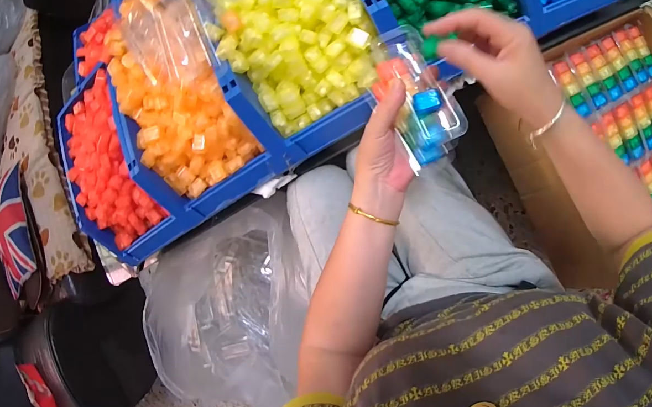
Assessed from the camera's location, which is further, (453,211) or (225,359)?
(225,359)

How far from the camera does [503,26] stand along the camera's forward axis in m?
0.226

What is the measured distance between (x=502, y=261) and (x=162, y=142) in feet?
1.709

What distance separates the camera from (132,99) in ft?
1.423

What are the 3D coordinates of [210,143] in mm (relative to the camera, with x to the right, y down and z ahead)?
(-160, -78, 441)

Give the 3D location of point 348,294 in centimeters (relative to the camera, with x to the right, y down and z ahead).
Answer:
(2.2, 9.8, 35.6)

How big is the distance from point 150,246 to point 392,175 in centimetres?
45.2

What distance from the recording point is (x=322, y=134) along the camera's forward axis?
44.9 centimetres

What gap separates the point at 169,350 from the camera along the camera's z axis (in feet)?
2.582

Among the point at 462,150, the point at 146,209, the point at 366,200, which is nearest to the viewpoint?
the point at 366,200

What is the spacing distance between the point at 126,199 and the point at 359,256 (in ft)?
1.326

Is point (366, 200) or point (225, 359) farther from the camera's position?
point (225, 359)

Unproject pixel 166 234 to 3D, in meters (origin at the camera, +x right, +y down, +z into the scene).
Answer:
(-0.276, 0.057, 0.538)

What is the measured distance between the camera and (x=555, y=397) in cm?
16.7

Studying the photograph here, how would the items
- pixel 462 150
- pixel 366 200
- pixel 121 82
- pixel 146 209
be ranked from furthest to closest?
pixel 462 150 → pixel 146 209 → pixel 121 82 → pixel 366 200

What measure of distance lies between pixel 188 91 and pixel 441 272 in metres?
0.440

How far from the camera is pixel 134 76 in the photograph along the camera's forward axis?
1.398 ft

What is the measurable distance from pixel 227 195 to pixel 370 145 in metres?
0.248

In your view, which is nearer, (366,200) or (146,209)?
(366,200)

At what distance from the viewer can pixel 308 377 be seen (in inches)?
13.03

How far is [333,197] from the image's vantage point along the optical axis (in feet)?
1.609

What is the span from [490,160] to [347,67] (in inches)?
23.67

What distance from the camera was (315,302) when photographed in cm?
38.3
